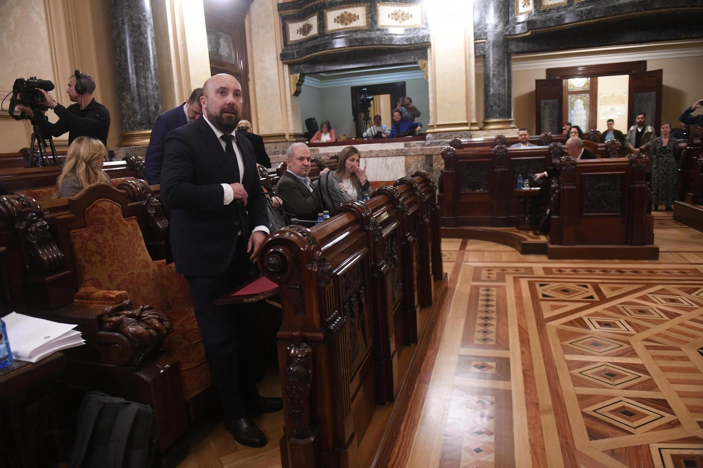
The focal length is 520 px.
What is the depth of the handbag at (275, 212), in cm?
277.1
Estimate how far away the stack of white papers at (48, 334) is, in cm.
161.1
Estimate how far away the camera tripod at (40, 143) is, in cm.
385.5
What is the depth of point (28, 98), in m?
3.53
